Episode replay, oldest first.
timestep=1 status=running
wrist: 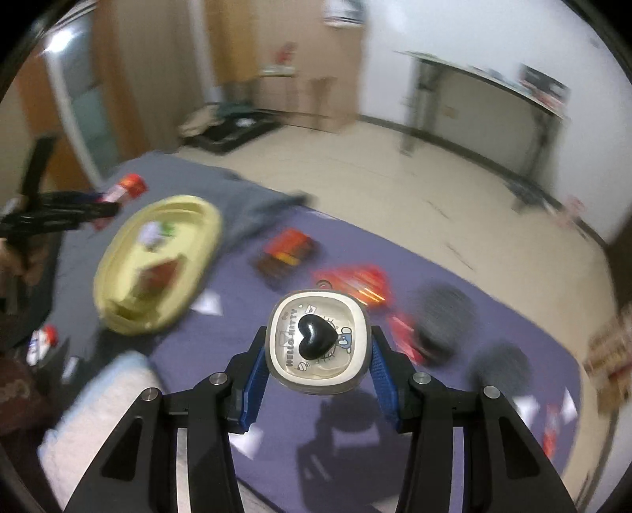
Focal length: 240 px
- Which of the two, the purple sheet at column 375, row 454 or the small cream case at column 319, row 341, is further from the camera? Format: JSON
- {"result": "purple sheet"}
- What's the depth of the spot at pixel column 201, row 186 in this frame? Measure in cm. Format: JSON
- {"result_cm": 48.2}
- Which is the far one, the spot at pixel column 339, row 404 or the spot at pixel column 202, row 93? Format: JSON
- {"result": "spot at pixel column 202, row 93"}
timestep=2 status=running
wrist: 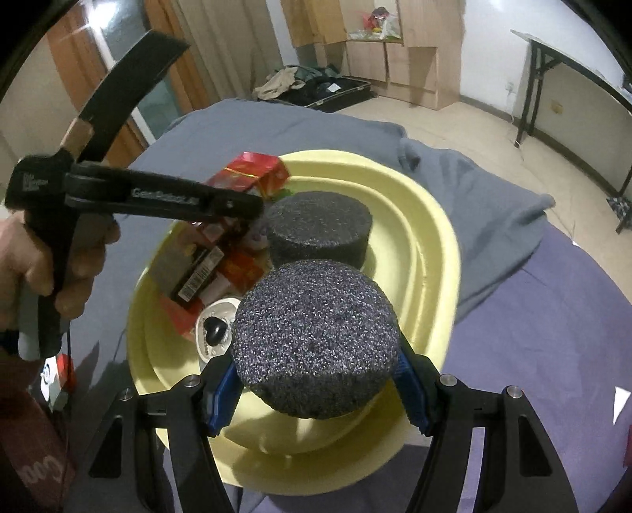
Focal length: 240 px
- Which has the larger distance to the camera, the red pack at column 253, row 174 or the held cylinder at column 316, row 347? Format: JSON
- {"result": "red pack"}
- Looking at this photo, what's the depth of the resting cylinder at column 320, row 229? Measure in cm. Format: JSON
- {"result_cm": 13.4}
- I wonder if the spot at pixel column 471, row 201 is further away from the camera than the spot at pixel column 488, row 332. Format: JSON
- {"result": true}
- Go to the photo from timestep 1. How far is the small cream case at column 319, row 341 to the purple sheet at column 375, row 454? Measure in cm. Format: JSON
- {"result_cm": 19.9}
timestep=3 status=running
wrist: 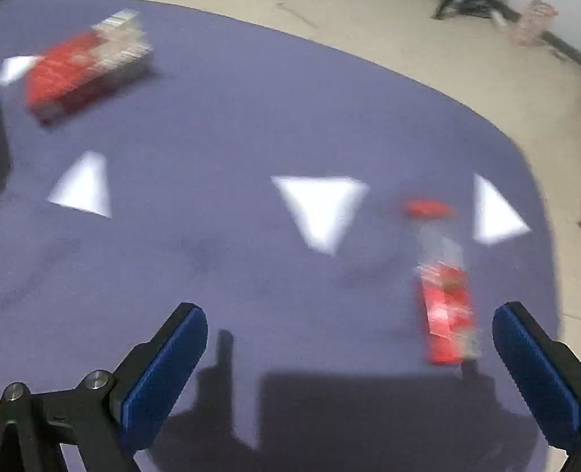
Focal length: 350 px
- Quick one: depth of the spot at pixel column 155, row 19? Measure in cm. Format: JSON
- {"result_cm": 20.7}
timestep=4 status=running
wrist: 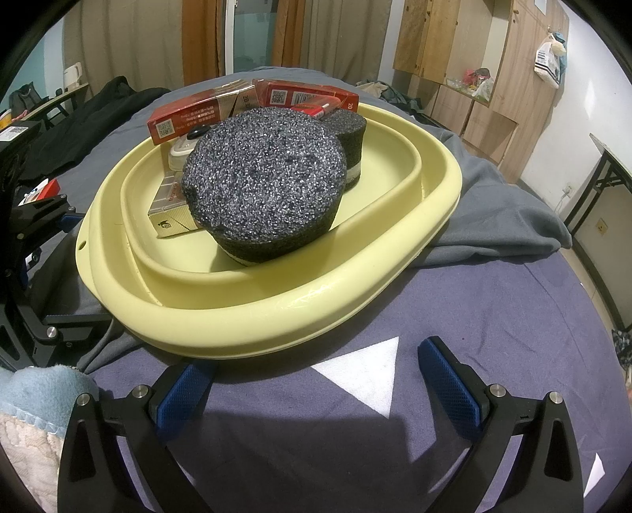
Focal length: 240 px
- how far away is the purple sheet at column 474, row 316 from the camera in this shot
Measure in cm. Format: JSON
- {"result_cm": 9.8}
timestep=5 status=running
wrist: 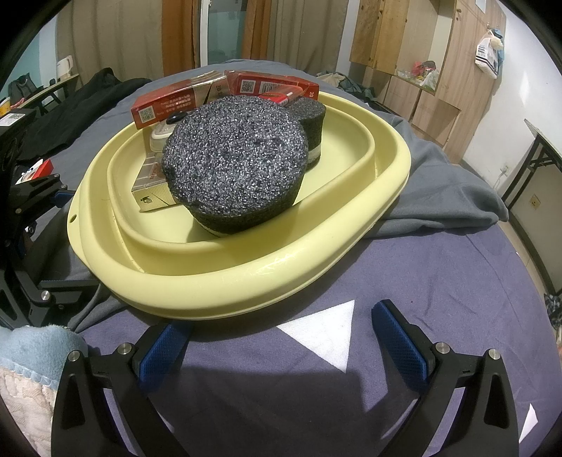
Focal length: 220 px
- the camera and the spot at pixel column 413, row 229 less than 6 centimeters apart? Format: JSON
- {"result": false}
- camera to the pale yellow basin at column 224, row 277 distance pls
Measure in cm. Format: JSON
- {"result_cm": 6.3}
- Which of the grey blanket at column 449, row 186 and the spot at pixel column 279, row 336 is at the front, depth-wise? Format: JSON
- {"result": "spot at pixel column 279, row 336"}
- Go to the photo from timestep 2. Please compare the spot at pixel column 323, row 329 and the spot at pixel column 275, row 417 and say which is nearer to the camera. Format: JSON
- {"result": "spot at pixel column 323, row 329"}
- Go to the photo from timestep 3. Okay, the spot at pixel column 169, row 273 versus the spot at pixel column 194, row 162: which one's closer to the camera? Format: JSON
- {"result": "spot at pixel column 169, row 273"}
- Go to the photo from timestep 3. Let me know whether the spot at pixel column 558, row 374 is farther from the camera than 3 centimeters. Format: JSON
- {"result": true}
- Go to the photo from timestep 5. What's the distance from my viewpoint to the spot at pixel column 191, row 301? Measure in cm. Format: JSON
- {"result_cm": 6.1}
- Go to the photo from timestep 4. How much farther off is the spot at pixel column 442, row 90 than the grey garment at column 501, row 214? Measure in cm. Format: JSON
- {"result_cm": 96.1}
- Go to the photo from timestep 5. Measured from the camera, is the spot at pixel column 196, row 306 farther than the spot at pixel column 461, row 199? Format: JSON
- {"result": false}
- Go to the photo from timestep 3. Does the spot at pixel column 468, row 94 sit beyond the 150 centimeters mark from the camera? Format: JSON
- {"result": false}
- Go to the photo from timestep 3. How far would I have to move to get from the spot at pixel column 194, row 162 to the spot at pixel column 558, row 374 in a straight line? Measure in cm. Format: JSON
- {"result_cm": 16.3}
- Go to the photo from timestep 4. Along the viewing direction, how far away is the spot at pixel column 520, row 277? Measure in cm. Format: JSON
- {"result_cm": 11.0}
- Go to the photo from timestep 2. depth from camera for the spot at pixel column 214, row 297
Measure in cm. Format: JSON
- {"result_cm": 17.4}
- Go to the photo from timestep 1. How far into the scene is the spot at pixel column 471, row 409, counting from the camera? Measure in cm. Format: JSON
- {"result_cm": 6.0}
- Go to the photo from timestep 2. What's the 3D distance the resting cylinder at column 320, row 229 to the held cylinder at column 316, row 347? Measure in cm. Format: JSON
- {"result_cm": 7.1}
